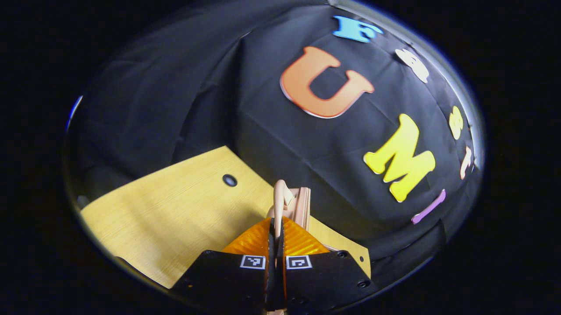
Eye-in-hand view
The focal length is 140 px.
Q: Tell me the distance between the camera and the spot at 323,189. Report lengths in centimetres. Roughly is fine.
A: 50 cm.
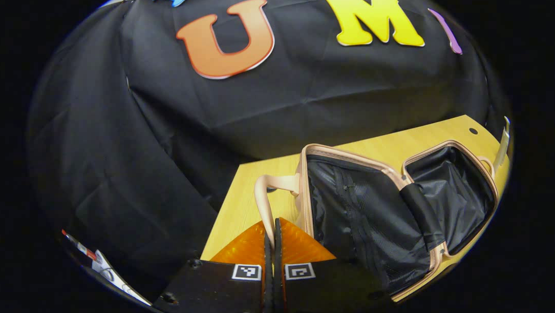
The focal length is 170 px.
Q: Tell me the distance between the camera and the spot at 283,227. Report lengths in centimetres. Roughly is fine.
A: 12 cm.
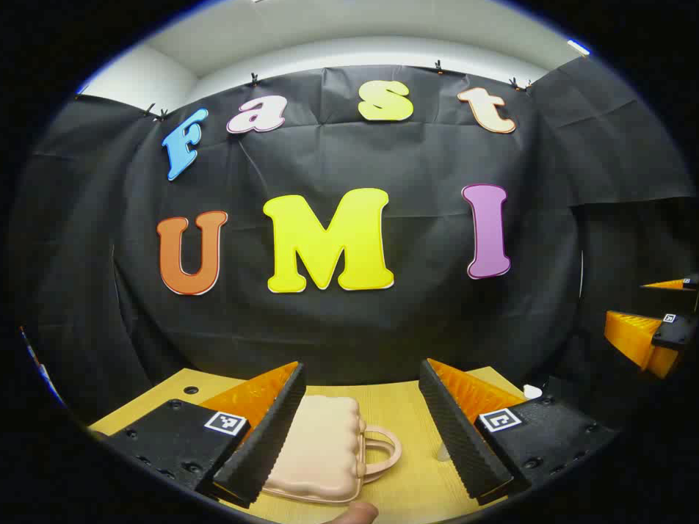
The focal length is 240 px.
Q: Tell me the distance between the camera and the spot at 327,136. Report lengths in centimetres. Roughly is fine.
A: 60 cm.
